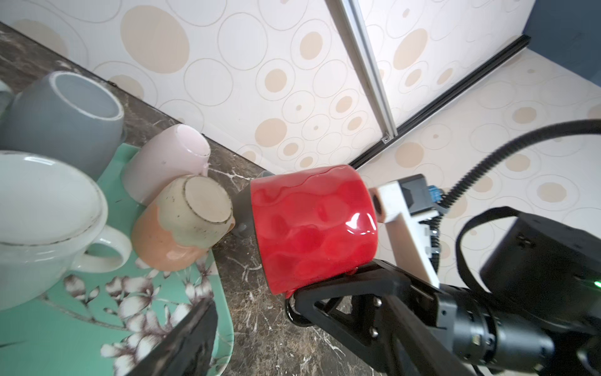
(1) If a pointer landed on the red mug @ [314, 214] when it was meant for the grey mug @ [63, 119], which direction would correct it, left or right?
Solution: left
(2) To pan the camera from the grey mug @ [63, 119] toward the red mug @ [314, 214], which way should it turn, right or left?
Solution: right
